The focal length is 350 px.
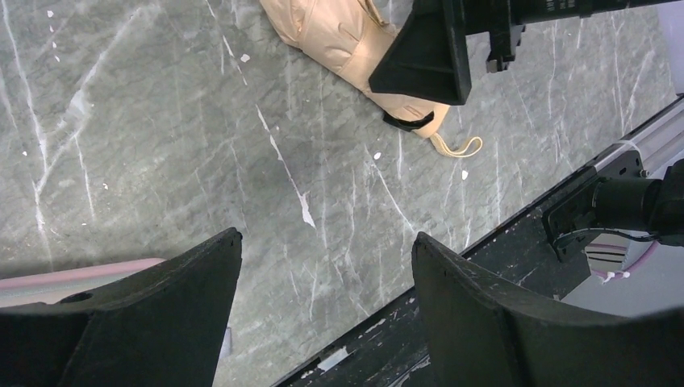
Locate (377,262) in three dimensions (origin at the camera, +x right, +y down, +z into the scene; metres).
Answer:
(0.035, 0.064, 0.333)

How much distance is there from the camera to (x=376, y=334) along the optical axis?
333 mm

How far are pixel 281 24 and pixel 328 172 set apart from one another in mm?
124

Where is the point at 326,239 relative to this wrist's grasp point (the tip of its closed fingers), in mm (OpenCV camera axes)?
(-7, 21, 164)

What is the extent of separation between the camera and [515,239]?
0.40 m

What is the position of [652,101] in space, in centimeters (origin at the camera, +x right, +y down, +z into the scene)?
(45.5, -13.8, 50.4)

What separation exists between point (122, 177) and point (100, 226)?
0.04 m

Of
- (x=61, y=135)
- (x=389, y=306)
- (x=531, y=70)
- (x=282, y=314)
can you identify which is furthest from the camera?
(x=531, y=70)

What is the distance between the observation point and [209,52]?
27.1 centimetres

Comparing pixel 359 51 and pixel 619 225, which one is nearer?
pixel 359 51

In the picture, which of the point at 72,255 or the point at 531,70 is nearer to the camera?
the point at 72,255

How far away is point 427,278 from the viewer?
0.12m

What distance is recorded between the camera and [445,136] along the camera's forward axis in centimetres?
36.0

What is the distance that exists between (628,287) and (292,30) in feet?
1.83

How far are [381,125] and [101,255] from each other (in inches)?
9.92

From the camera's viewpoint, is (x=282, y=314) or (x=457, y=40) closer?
(x=457, y=40)

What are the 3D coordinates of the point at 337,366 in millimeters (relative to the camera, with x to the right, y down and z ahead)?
(-3, 157, 319)

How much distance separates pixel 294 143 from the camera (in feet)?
0.98

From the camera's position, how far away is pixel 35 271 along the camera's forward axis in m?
0.23

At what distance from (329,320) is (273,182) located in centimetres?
13.5

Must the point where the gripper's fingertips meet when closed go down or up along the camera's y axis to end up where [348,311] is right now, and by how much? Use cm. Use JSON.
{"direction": "down", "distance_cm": 9.0}

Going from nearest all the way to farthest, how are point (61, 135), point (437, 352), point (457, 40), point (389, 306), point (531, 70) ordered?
point (437, 352)
point (457, 40)
point (61, 135)
point (389, 306)
point (531, 70)

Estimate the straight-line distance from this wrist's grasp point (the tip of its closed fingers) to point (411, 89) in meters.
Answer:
0.15

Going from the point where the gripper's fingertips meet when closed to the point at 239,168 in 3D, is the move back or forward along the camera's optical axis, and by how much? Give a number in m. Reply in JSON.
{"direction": "forward", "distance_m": 0.133}

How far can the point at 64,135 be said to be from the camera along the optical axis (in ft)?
0.78

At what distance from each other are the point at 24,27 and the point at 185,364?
264mm

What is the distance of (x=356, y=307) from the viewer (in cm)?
32.6
